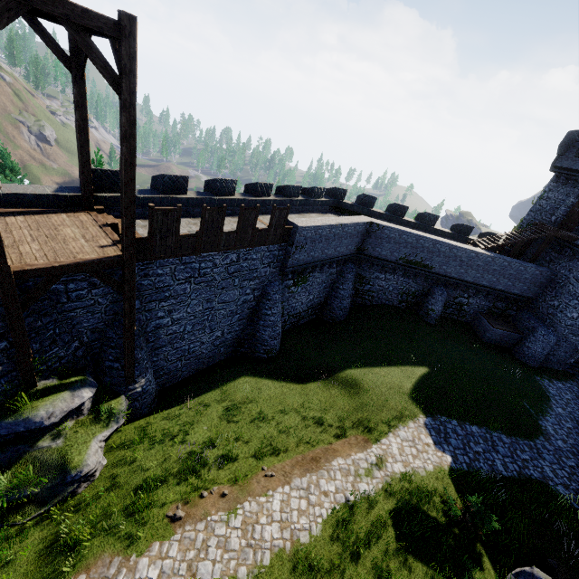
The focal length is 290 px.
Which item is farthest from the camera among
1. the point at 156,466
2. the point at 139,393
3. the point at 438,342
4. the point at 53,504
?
the point at 438,342

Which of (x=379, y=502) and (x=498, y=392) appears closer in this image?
(x=379, y=502)

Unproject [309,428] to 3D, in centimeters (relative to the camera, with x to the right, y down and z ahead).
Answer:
(101, 686, 1430)

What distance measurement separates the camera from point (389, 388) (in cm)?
1714

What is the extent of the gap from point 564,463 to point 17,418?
2413 cm

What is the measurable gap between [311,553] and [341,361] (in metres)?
11.2

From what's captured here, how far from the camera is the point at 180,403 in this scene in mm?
14531

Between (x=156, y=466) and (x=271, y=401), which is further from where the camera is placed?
(x=271, y=401)

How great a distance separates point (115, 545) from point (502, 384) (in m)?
22.8

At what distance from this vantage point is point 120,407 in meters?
11.8

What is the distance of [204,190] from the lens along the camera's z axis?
16.6 m

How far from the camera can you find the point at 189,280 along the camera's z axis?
42.8 ft

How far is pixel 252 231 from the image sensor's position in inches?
554

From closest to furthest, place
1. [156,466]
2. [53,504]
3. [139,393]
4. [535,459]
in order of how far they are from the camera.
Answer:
[53,504]
[156,466]
[139,393]
[535,459]

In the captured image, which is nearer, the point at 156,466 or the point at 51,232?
the point at 51,232

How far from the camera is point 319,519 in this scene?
1007 centimetres

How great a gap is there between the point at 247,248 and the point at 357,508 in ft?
38.5

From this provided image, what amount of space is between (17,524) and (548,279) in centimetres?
3431

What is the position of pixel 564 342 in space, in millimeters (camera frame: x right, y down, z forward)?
(22170, 4273, 23375)

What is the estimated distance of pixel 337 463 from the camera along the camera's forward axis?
12.1 meters

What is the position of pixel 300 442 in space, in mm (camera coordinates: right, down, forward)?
(524, 7105, 13414)

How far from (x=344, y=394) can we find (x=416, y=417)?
12.9ft

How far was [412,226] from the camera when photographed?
2580cm
